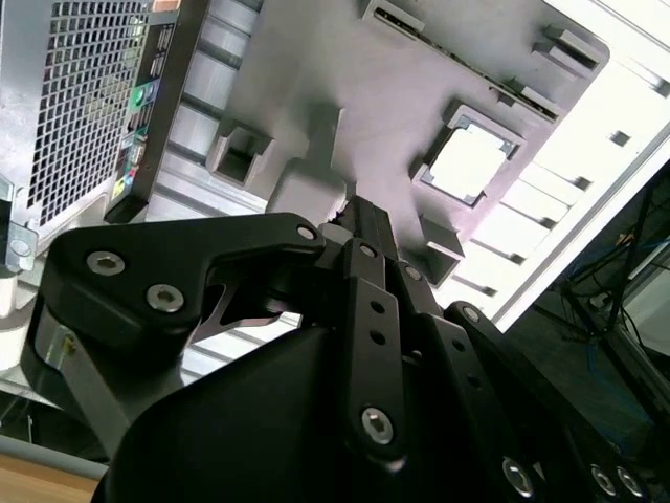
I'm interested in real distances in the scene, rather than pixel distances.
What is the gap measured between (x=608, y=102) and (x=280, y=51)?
0.765 ft

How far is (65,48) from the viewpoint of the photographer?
0.16 metres

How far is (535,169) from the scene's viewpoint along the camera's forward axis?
1.044ft

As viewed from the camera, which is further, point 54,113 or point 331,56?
point 331,56

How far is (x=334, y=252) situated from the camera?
12.5cm

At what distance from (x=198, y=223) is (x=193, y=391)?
0.05 m

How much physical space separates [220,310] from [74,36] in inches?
5.60

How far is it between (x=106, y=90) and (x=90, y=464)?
2.976 feet

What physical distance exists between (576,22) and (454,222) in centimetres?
15.6

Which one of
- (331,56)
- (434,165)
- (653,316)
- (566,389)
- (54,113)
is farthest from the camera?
(566,389)

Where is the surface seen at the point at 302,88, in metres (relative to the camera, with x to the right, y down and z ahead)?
(-0.022, -0.111, 0.289)

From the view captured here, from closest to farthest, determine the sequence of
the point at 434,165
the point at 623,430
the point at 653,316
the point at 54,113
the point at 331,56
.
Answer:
the point at 54,113 < the point at 331,56 < the point at 434,165 < the point at 653,316 < the point at 623,430

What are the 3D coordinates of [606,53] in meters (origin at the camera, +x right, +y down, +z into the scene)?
(0.168, -0.120, 0.252)

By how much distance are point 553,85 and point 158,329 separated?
0.30m

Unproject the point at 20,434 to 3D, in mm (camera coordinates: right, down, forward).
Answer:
(-1345, 799, 1761)

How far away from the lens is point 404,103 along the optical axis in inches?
11.45

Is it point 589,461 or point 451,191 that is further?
point 451,191

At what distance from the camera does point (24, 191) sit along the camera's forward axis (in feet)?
0.59

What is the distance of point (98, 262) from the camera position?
0.07 metres

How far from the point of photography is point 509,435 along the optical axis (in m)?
0.07

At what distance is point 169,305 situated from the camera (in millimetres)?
74

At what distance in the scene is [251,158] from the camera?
305 millimetres

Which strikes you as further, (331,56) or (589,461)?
(331,56)
